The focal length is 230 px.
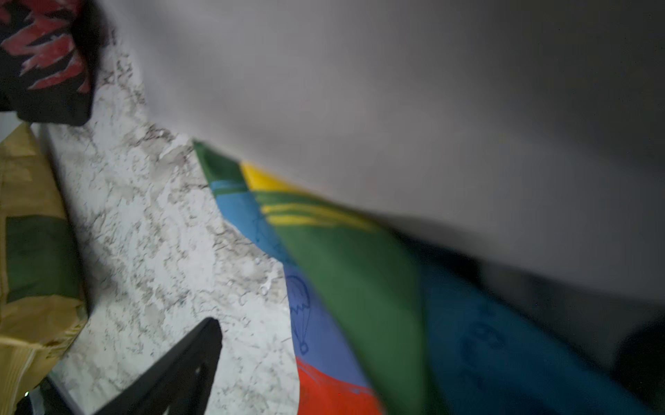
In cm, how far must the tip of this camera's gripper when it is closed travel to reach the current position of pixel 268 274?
5.7

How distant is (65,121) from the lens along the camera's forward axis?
23.4 centimetres

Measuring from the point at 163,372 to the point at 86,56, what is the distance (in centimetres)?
32.6

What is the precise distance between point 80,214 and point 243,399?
26.3cm

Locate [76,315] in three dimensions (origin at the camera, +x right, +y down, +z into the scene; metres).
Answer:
(-0.236, 0.105, 0.222)

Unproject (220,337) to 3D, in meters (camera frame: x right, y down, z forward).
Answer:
(-0.042, 0.053, 0.096)

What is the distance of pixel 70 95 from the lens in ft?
0.714

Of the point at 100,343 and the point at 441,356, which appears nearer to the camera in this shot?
the point at 441,356

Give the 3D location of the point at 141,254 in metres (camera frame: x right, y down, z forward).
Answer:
(-0.160, 0.045, 0.205)

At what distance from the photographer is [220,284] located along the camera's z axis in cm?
16.1

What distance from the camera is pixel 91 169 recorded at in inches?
9.53

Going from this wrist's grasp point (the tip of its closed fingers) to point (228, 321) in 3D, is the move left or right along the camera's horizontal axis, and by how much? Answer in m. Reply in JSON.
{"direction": "left", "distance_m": 0.063}

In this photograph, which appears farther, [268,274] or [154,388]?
[268,274]

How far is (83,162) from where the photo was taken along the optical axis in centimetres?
25.1

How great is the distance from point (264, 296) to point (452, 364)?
11.0 cm

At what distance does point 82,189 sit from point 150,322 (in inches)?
6.55

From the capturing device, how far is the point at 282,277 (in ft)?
0.448

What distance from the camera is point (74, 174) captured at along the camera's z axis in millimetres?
262

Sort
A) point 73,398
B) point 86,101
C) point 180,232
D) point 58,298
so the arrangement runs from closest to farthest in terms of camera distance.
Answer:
1. point 180,232
2. point 58,298
3. point 86,101
4. point 73,398

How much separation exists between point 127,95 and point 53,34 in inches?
2.40

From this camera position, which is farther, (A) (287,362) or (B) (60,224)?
(B) (60,224)

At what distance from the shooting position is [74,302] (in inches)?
8.85

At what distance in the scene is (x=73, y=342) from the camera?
0.275 m

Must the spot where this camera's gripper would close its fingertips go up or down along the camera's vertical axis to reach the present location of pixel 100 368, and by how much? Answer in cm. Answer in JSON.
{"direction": "down", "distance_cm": 11.9}

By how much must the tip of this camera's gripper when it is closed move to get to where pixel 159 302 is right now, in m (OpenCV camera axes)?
(-0.136, 0.031, 0.100)

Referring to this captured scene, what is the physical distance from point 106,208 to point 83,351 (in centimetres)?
16.7

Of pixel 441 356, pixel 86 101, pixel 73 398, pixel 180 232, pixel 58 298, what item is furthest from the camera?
pixel 73 398
